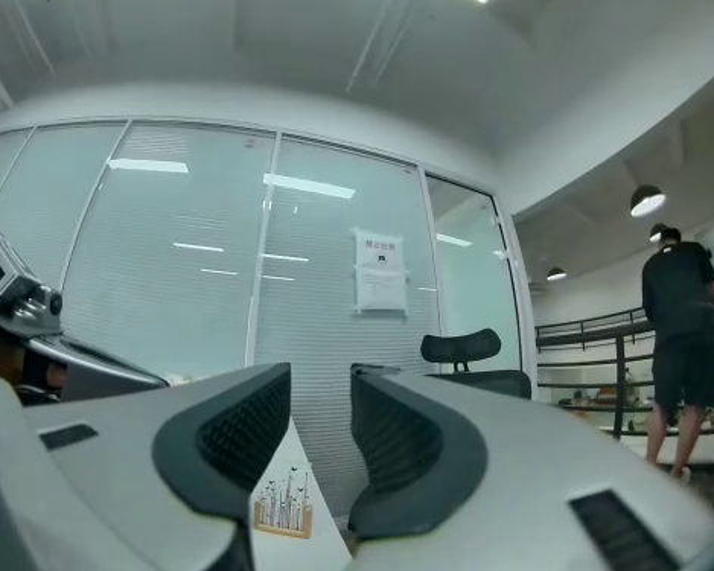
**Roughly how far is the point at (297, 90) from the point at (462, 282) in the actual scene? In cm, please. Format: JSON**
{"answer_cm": 200.9}

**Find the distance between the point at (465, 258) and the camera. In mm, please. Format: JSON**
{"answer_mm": 1779}

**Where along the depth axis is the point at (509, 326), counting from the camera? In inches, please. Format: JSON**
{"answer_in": 73.5}

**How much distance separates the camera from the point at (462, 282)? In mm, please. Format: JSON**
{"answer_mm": 1699}

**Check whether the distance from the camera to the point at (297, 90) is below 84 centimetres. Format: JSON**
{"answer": false}

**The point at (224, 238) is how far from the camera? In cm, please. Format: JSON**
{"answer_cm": 105.8}

